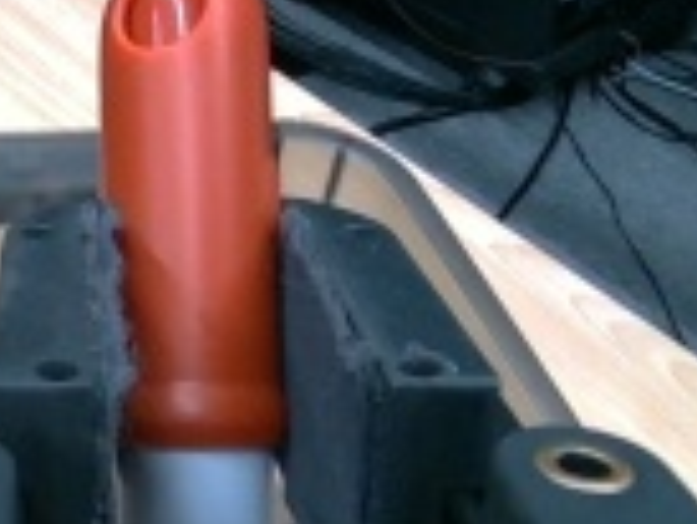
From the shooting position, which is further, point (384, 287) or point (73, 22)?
point (73, 22)

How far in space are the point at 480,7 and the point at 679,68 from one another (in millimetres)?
478

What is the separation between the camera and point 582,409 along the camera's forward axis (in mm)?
464

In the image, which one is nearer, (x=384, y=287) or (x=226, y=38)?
(x=384, y=287)

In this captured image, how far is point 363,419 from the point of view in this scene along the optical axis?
0.076 m

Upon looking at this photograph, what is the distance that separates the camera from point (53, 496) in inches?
2.84

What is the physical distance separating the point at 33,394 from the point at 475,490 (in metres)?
0.030

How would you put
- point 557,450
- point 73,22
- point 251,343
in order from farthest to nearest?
point 73,22 → point 251,343 → point 557,450

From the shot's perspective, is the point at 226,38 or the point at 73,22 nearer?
the point at 226,38

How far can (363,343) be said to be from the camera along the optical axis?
0.081 meters

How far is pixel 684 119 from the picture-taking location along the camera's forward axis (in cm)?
195.6

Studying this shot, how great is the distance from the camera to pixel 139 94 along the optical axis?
0.353ft

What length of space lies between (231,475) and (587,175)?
1729mm

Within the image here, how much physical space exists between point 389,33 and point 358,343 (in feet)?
5.750

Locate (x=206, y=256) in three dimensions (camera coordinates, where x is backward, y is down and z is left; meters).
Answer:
(-0.100, 0.000, 0.013)

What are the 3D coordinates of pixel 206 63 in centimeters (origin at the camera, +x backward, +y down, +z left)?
(-10.8, -2.0, 1.4)

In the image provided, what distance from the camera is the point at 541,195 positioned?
172.1 centimetres

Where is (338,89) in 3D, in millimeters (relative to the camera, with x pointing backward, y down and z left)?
(-1813, -279, 22)

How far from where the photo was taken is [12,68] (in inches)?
21.87

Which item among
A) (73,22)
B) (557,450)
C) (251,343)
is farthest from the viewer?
(73,22)

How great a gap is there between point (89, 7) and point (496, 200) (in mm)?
1134

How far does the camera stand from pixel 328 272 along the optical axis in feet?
0.298

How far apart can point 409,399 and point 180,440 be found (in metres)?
0.027
